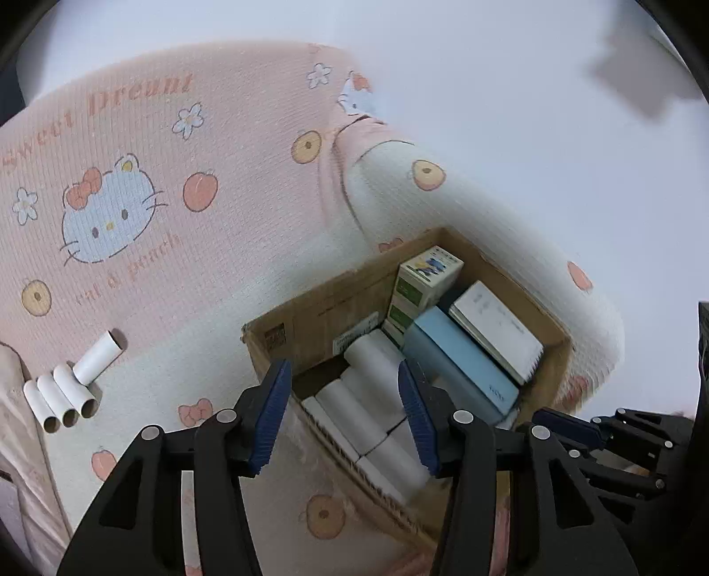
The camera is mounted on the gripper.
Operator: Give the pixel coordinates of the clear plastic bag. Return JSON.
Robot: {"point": null}
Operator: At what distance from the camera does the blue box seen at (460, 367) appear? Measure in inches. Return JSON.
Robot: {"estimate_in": 11.0}
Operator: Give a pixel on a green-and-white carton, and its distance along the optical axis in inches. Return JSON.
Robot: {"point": [426, 275], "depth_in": 12.5}
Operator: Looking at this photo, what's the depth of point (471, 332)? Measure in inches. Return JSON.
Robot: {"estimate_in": 11.8}
